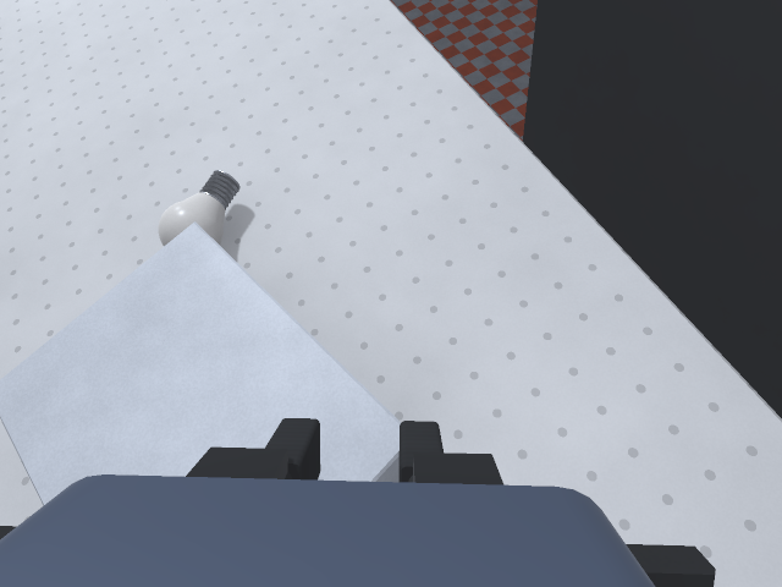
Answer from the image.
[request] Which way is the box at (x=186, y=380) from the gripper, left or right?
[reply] left
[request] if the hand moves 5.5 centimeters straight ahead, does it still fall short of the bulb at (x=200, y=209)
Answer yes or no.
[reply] Yes.
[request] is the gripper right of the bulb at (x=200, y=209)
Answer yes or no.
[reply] Yes.
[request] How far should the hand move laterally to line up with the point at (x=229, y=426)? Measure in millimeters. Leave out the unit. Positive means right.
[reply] -40
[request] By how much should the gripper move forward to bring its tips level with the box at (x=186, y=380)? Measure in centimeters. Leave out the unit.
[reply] 3
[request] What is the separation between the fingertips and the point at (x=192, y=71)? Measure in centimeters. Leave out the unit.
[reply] 27
